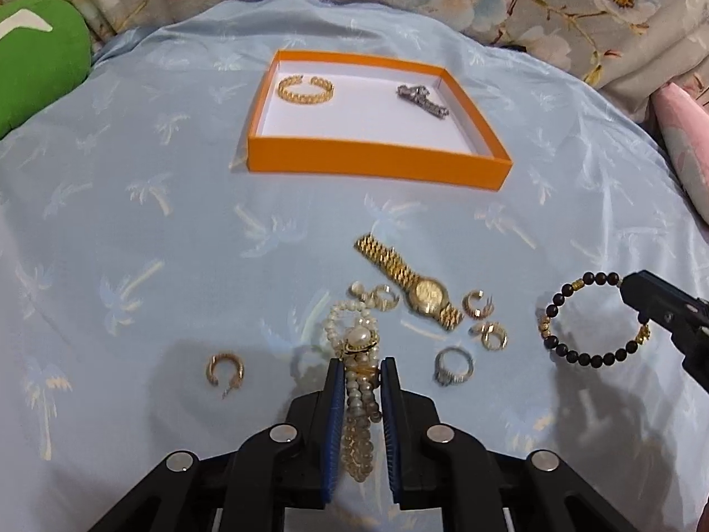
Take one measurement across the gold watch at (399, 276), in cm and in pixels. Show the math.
Real span ~ 7.8 cm
Edges: (355, 244), (461, 321)
Apparent span = sqrt((461 - 355)**2 + (321 - 244)**2) = 131 px
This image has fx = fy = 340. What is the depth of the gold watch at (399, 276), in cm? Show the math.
Distance = focal length * real span / apparent span = 340 * 7.8 / 131 = 20.2 cm
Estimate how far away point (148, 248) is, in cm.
18.2
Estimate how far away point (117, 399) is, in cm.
12.8
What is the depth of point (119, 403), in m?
0.128
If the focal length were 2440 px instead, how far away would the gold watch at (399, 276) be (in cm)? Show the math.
Distance = focal length * real span / apparent span = 2440 * 7.8 / 131 = 145.3 cm
